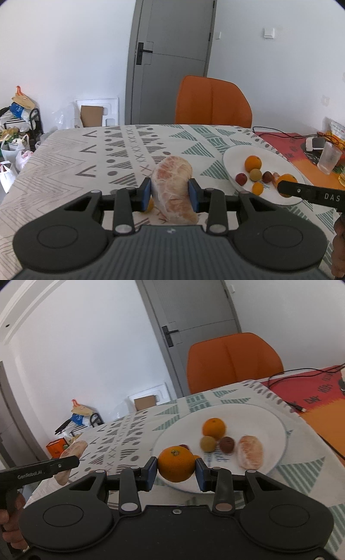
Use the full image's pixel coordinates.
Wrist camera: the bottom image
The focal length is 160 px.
Between the peeled segment at (251, 452) and the dark red fruit at (227, 445), the lens is nearest to the peeled segment.
The real-world width of the greenish fruit at (208, 443) is close to 1.1 inches.
The camera's distance to the greenish fruit at (208, 443) comes out to 9.7 inches.
